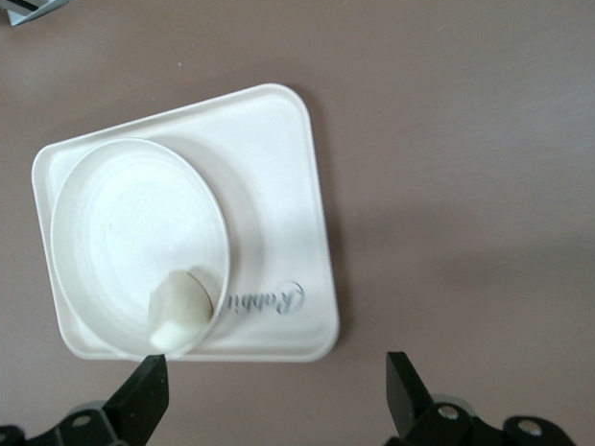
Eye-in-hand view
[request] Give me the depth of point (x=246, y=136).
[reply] Somewhere near 30 cm.
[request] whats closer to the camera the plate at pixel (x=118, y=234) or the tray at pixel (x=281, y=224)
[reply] The tray.
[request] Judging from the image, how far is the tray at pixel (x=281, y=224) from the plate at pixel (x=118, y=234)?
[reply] I get 17 cm.
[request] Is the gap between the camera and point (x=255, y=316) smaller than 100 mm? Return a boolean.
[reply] False
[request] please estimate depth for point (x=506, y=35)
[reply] It's roughly 24 cm from the lens.
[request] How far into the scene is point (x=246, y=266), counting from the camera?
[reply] Depth: 32 cm.
